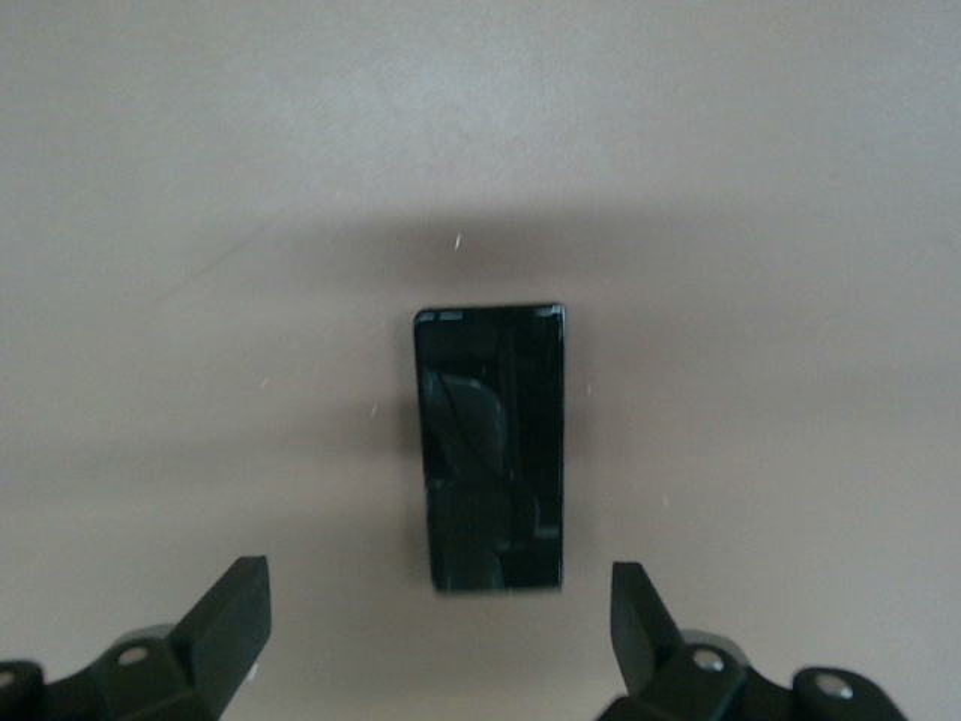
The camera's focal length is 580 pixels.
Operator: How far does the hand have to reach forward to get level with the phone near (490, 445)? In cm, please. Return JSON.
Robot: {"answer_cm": 12.2}
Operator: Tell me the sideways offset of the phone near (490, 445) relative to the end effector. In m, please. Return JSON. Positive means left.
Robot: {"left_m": -0.015}
